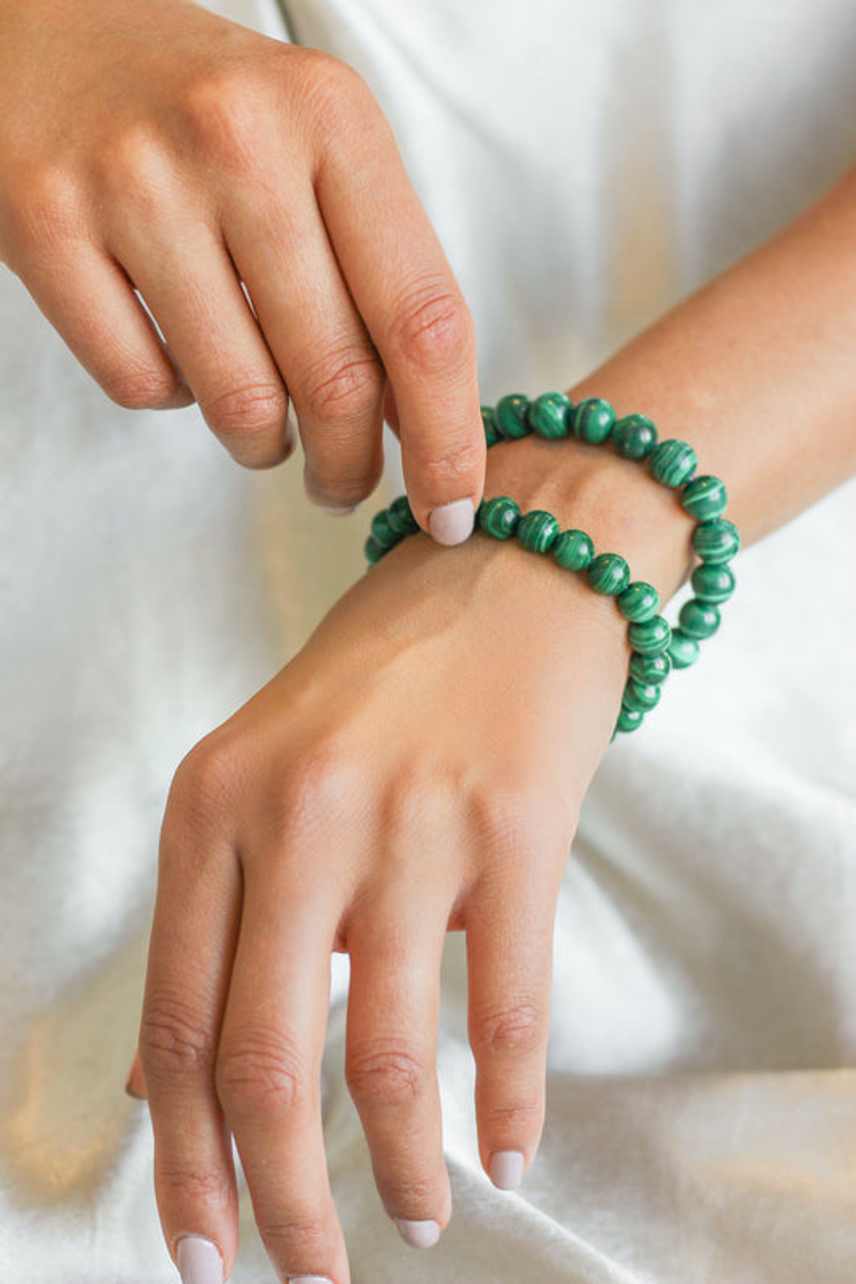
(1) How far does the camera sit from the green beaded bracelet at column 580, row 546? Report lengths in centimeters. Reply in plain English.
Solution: Looks like 35.5 centimetres.
